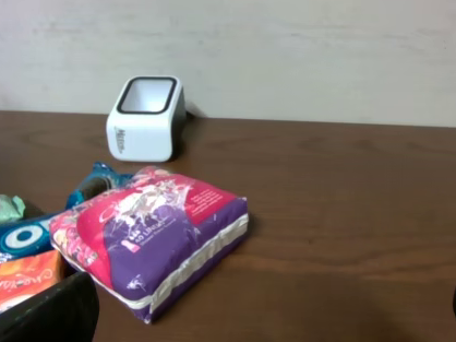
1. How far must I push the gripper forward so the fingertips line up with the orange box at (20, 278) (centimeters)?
Approximately 14.0 centimeters.
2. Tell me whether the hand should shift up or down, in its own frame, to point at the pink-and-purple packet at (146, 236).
Down.
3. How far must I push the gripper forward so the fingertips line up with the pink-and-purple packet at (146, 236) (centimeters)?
Approximately 15.3 centimeters.
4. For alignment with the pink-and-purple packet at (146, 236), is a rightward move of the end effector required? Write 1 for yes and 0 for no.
0
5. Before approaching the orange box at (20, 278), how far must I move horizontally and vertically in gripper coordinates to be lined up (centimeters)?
Left: 19.5 centimeters, then down: 11.4 centimeters.
